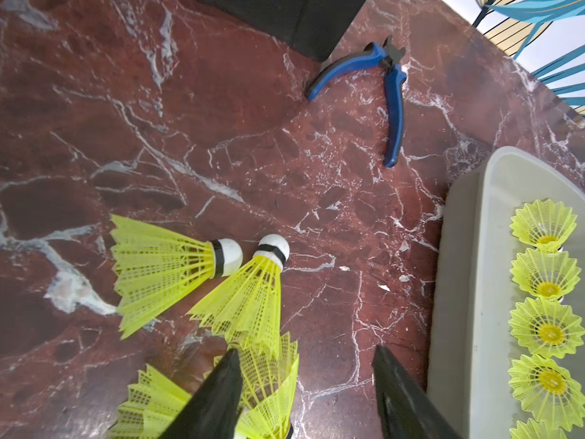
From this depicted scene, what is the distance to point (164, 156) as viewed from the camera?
0.20 metres

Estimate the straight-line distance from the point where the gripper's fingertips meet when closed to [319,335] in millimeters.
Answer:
130

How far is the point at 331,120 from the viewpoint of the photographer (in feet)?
0.83

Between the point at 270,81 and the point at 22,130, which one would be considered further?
the point at 270,81

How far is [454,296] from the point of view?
22.5 centimetres

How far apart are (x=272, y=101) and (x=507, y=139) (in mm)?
374

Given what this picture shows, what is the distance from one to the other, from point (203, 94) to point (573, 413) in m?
0.47

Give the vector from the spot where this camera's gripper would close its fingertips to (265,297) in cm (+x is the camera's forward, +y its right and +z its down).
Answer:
(6.5, -2.3, -0.3)

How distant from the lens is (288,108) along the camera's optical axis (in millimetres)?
238

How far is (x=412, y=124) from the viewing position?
0.29 metres

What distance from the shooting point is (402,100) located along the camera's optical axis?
26.7 centimetres

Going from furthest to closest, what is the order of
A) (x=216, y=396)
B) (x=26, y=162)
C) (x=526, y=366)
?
(x=526, y=366) > (x=26, y=162) > (x=216, y=396)

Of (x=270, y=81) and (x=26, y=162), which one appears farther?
(x=270, y=81)

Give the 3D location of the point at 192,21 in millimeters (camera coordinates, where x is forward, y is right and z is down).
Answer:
(219, -86, -162)

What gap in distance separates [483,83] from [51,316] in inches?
21.55

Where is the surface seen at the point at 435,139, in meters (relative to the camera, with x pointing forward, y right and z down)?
(0.303, 0.183, -0.095)

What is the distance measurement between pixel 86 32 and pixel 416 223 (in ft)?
1.09

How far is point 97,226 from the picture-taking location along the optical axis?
0.17 meters

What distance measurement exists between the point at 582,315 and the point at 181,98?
0.53 meters

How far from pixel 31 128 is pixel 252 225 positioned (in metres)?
0.16

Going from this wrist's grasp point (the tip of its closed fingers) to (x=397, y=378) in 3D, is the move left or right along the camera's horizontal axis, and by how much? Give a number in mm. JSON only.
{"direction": "right", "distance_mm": 27}

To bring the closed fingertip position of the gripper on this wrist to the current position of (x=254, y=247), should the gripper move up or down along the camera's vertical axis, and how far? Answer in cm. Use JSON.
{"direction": "up", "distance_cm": 2.8}

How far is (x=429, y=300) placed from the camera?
262mm

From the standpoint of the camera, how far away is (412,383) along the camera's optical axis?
72 mm

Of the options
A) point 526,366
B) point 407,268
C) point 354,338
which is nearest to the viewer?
point 354,338

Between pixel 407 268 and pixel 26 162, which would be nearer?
pixel 26 162

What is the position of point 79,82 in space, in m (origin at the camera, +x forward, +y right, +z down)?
(0.184, -0.152, -0.091)
